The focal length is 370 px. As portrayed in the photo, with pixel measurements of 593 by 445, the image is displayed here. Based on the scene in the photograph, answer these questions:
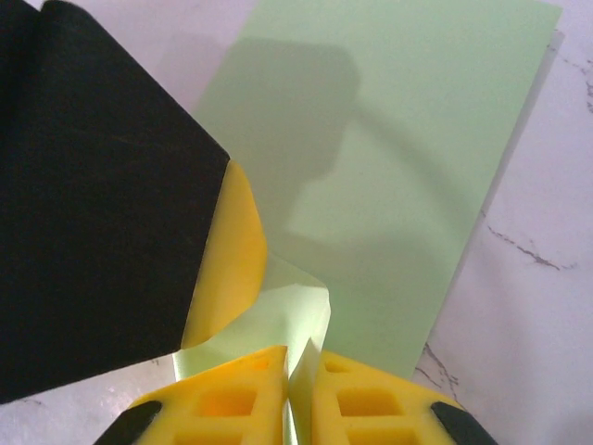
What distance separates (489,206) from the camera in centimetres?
9.9

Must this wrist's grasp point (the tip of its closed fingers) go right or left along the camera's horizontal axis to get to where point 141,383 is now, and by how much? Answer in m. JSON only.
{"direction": "left", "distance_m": 0.044}

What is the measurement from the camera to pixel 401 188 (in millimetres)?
106

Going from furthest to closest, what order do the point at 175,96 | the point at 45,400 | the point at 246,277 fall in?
the point at 175,96 > the point at 45,400 > the point at 246,277

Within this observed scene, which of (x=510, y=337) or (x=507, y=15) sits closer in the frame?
(x=510, y=337)

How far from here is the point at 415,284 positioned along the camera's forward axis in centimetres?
9.7

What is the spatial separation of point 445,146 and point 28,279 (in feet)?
0.340

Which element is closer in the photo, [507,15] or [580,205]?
[580,205]

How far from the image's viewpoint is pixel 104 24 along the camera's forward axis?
0.151m

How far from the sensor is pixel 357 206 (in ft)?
0.350

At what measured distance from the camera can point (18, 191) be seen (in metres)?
0.047

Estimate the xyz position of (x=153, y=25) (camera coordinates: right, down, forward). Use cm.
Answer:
(-5.7, -8.0, 14.5)

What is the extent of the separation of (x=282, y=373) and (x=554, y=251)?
76 mm

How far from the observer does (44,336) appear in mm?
48

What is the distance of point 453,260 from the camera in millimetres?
97

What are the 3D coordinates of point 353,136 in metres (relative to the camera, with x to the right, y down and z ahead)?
(0.018, -0.028, 0.114)

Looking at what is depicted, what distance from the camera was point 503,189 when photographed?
10.0 centimetres

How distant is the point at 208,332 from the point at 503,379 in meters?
0.071

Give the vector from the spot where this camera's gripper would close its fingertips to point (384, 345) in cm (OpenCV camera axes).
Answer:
(2.2, -0.5, 0.1)

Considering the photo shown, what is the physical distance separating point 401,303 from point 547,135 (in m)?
0.064

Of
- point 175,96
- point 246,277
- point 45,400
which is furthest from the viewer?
point 175,96

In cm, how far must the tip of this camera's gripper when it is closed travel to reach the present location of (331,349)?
1.0

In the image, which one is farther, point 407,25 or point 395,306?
point 407,25

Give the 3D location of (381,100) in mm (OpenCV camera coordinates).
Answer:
(27, -40, 116)

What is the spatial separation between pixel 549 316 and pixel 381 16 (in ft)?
0.352

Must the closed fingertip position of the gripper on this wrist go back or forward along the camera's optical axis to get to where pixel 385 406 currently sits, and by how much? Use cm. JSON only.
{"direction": "back", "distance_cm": 2.3}
